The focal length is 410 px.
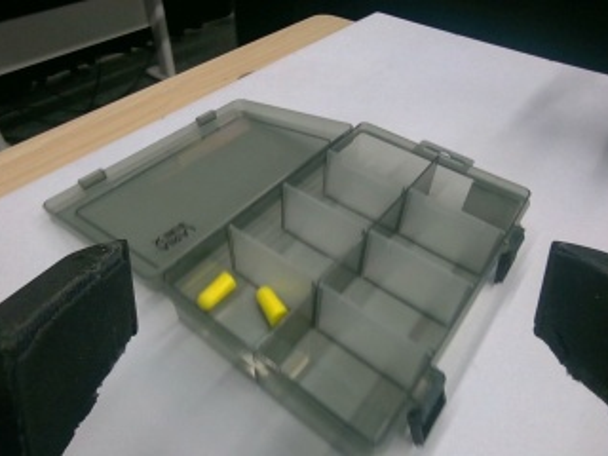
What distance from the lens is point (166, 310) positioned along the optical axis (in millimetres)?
240

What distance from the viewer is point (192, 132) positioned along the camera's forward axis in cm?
36.5

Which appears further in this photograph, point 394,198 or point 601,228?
point 601,228

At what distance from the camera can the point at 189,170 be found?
33.0 centimetres

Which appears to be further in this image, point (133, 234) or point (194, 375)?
point (133, 234)

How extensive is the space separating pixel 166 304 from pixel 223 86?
311 mm

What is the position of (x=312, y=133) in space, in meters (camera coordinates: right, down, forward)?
(0.007, -0.078, 0.342)

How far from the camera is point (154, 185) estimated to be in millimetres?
316

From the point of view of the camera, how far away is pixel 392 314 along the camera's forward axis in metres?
0.24

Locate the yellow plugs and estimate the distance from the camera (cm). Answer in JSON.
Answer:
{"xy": [272, 304], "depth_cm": 23.2}

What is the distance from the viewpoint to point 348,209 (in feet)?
0.99

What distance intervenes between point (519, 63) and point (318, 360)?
1.525 ft

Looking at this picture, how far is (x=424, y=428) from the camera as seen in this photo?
186mm

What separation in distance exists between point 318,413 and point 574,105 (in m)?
0.43

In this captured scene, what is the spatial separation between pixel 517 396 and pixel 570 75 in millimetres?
429

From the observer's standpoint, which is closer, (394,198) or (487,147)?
(394,198)

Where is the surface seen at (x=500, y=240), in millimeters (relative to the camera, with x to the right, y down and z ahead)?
(112, 7, 235)

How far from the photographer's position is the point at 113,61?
206.0cm
